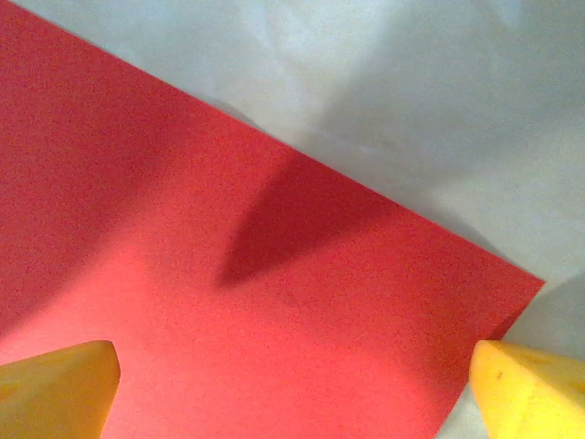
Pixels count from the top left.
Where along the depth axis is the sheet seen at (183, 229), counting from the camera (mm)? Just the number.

95

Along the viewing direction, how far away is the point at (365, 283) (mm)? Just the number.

92

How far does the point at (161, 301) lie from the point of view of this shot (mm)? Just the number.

100

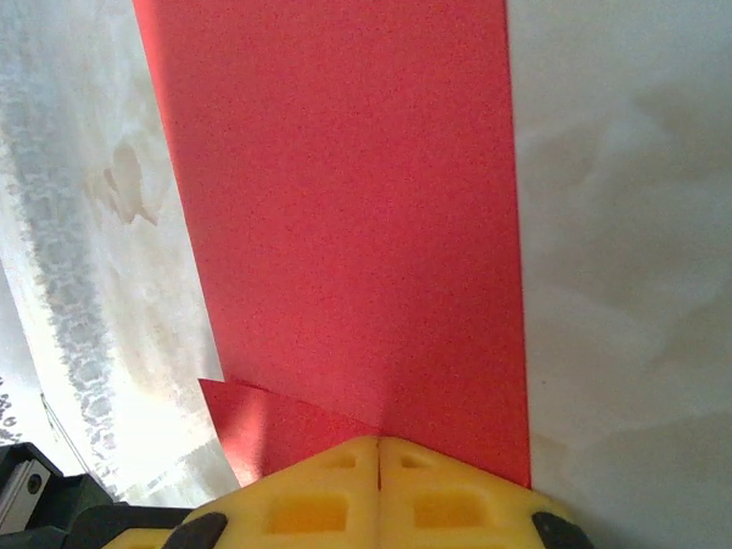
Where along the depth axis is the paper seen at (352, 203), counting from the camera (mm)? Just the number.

81

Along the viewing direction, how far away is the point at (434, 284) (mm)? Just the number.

72

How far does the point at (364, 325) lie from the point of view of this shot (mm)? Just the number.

87

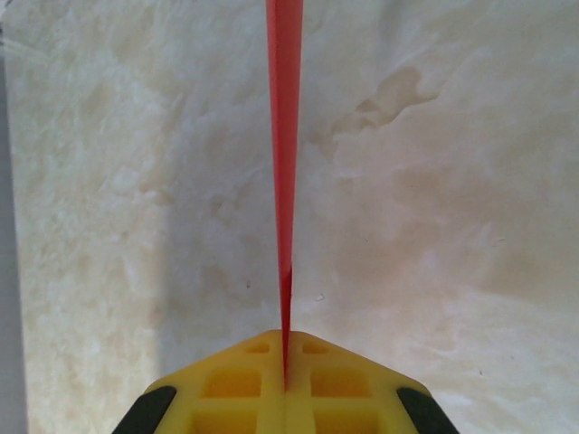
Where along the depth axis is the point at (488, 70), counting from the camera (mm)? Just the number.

180

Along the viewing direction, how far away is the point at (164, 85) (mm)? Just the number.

323

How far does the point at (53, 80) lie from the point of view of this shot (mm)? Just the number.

447

